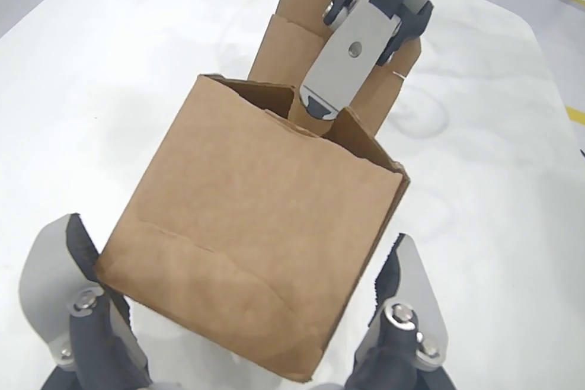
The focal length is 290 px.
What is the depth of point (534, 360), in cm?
18.3
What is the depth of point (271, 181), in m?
0.099
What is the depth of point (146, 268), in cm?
9.2
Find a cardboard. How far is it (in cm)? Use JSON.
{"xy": [245, 236], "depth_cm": 9.6}
